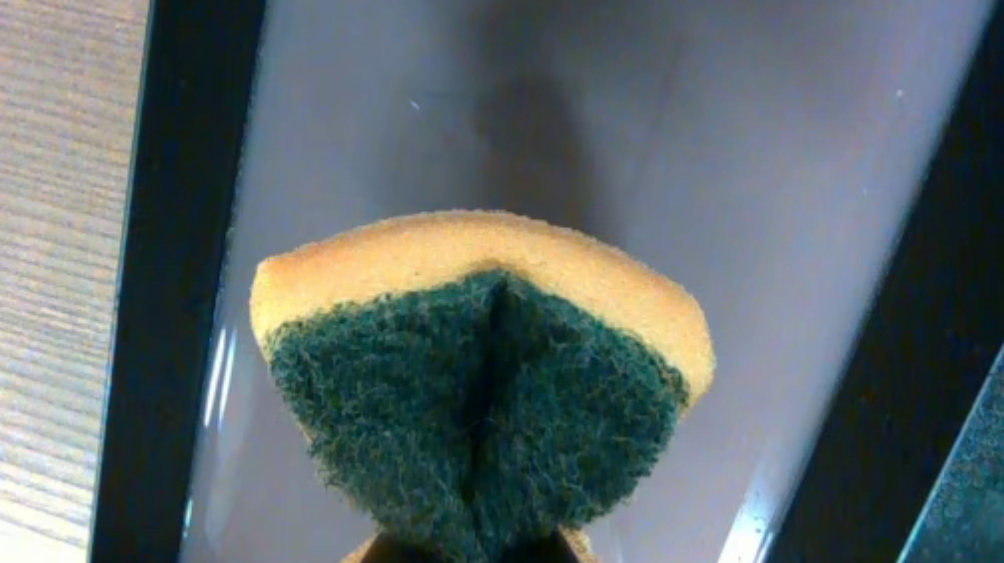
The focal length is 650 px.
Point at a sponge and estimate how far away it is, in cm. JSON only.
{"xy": [492, 360], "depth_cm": 8.0}
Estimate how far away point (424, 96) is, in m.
0.167
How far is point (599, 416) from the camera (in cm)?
7.7
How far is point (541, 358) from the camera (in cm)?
7.7
